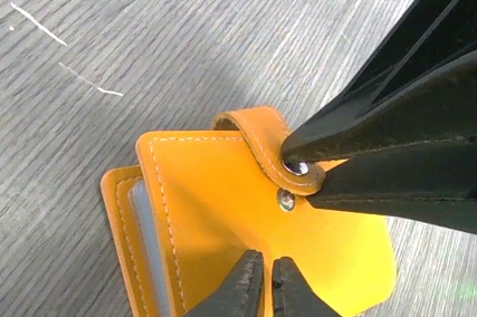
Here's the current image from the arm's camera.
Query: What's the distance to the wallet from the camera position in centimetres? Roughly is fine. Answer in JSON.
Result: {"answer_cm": 14}
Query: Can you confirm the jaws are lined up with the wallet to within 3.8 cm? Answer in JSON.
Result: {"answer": true}
